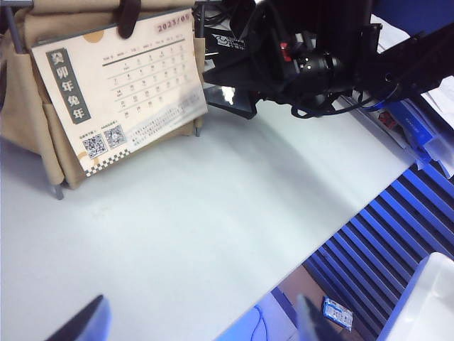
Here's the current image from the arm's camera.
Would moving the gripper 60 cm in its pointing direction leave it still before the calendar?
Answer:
Nope
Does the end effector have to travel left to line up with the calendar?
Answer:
Yep
